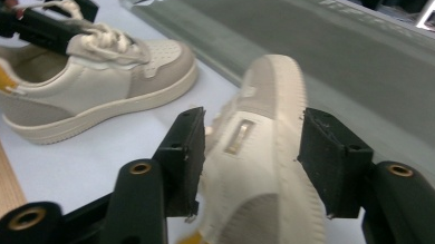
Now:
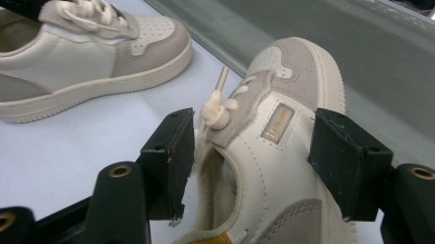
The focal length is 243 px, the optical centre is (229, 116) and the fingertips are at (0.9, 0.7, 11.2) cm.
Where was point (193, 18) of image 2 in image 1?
[195, 38]
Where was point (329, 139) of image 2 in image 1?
[315, 138]
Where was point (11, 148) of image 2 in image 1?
[41, 167]
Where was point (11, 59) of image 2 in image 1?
[44, 89]
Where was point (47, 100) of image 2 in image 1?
[71, 122]
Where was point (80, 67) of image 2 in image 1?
[101, 91]
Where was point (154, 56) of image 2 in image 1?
[164, 77]
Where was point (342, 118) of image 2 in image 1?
[329, 118]
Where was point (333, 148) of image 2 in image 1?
[319, 146]
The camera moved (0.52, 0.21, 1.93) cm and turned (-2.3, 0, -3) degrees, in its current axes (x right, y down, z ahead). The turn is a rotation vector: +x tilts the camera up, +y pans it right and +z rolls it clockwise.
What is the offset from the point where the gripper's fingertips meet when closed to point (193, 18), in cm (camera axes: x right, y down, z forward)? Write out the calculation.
Match in image 1: (195, 38)
Lens distortion: small
Corrected for the turn = (195, 38) rotated by (2.3, 0, 3) degrees = (199, 25)
Disparity in y = 25 - 18 = 7 px, too small to triangulate
Estimated depth ≈ 28.2 cm
Right of the camera = (x - centre x) × depth / focal length = (193 - 229) × 28.2 / 243 = -4.2 cm
Down from the camera = (y - centre y) × depth / focal length = (18 - 116) × 28.2 / 243 = -11.4 cm
Offset = (right, down, depth) - fingertips = (-4.2, -11.4, 28.2) - (0.9, 0.7, 11.2) = (-5.1, -12.1, 17.0) cm
Between the fingers? no
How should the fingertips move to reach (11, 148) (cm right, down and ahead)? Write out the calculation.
Match in image 1: (41, 167)
Lens distortion: small
Corrected for the turn = (41, 167) rotated by (2.3, 0, 3) degrees = (40, 147)
Disparity in x = 40 - 11 = 29 px
Pixels from centre = 40 - 229 = -189 px
Depth = (focal length × move right - pixels from centre × move ahead) / disparity = (243 × 0.52 - (-189) × 1.93) / 29 = (126.36 - (-364.77)) / 29 = 491.13 / 29 = 16.9 cm
Right of the camera ≈ -15.3 cm
Down from the camera ≈ 2.3 cm
Offset = (right, down, depth) - fingertips = (-15.3, 2.3, 16.9) - (0.9, 0.7, 11.2) = (-16.2, 1.6, 5.7) cm
Between the fingers? no
